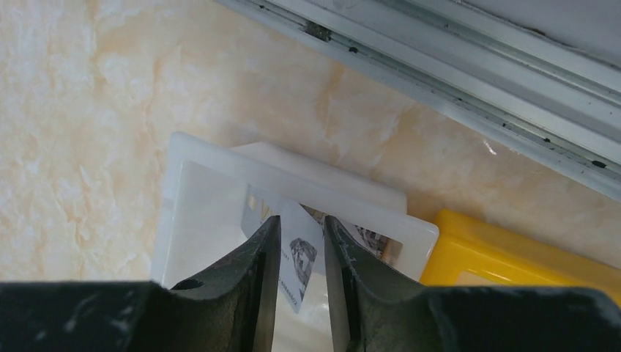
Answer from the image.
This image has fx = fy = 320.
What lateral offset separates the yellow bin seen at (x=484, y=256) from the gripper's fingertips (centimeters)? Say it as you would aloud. Right by eight centimetres
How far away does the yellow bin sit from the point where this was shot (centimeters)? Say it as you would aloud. Fourteen centimetres
